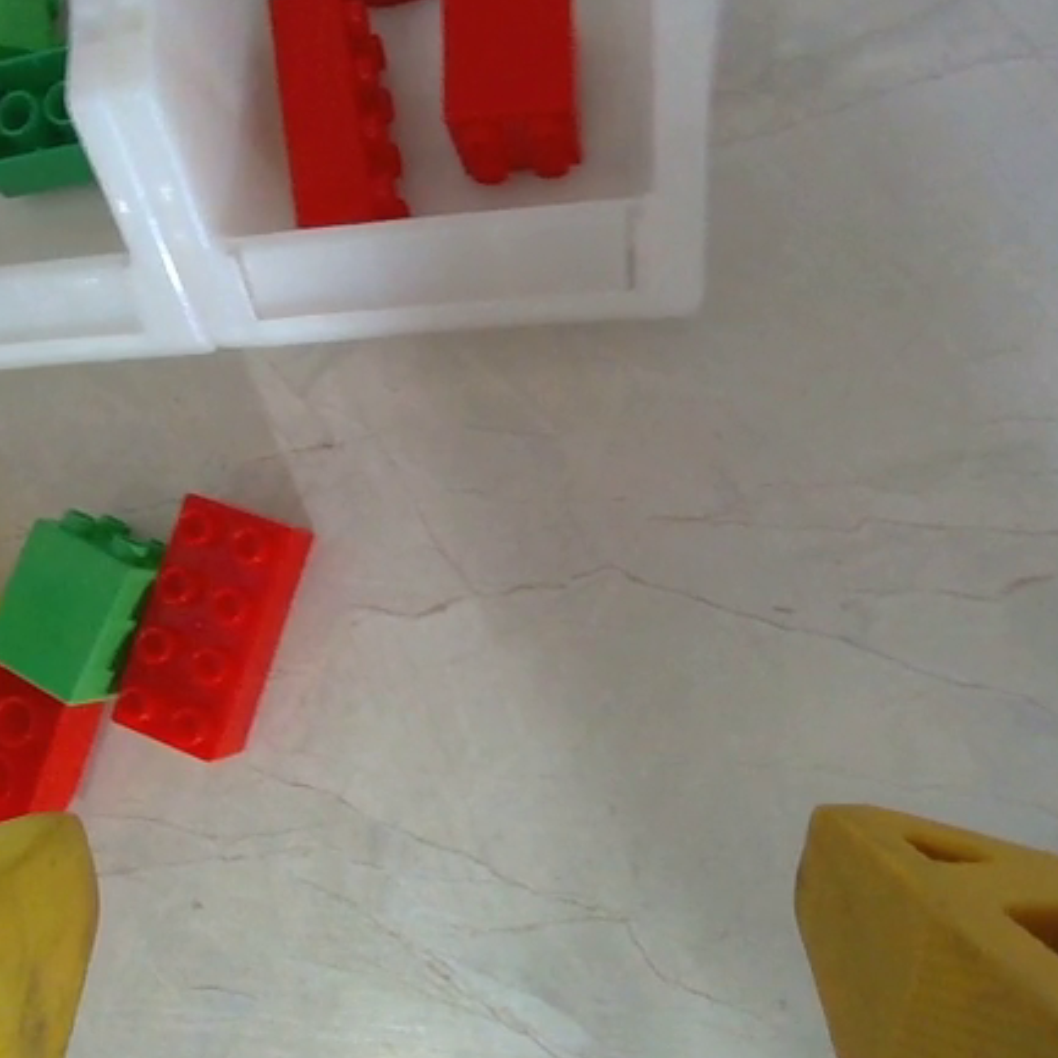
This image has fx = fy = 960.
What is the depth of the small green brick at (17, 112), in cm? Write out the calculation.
True size ~ 3.6 cm
Edges: (6, 61), (34, 192)
Size in the image = sqrt((34 - 6)**2 + (192 - 61)**2) = 134 px
Distance = focal length * true size / size in the image = 960 * 3.6 / 134 = 25.8 cm
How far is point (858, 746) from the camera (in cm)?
22.6
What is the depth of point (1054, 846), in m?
0.214
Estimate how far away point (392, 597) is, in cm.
25.6
